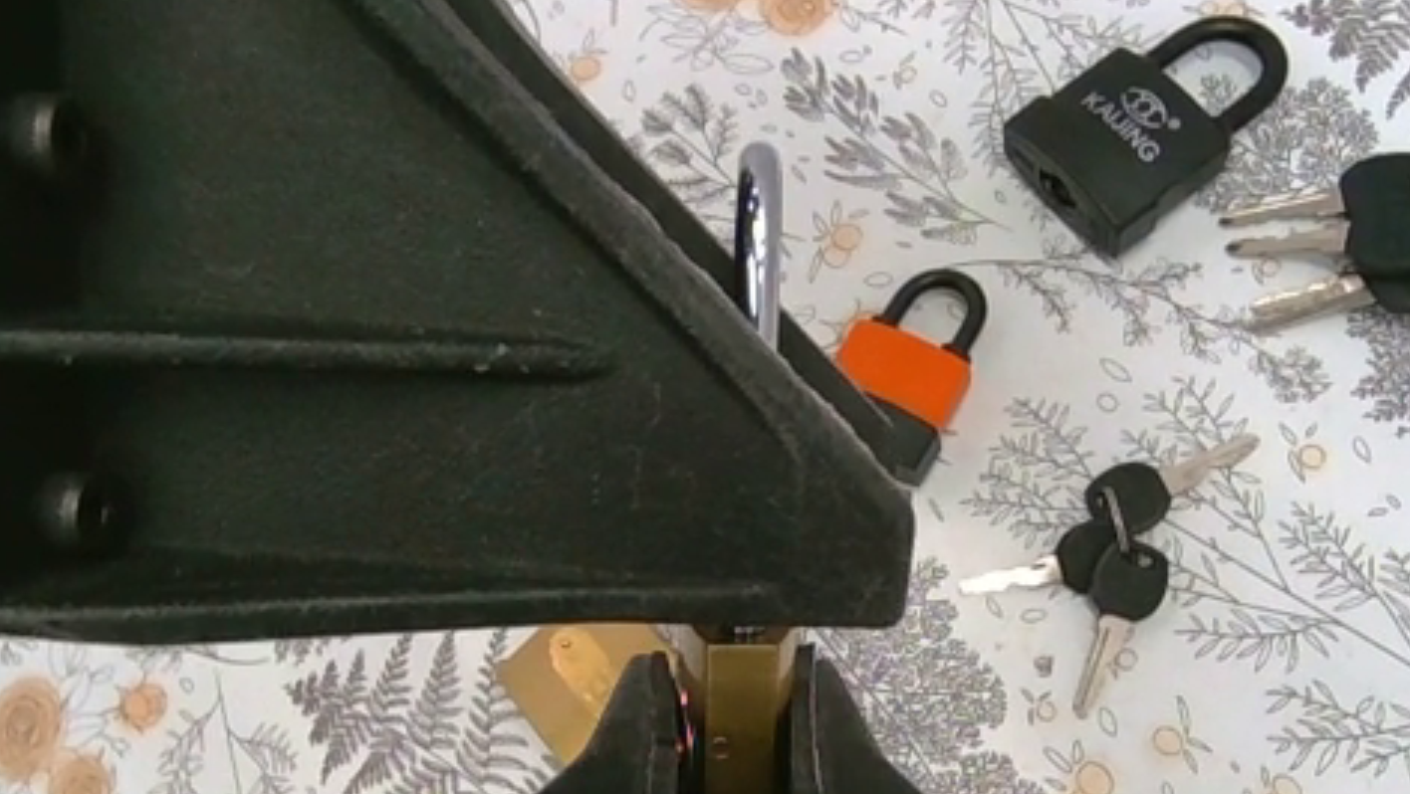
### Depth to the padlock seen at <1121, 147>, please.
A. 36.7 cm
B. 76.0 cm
A.

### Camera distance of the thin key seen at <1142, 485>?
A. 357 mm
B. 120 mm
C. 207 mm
A.

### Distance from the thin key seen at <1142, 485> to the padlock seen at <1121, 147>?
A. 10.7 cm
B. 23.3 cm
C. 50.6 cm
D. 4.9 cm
A.

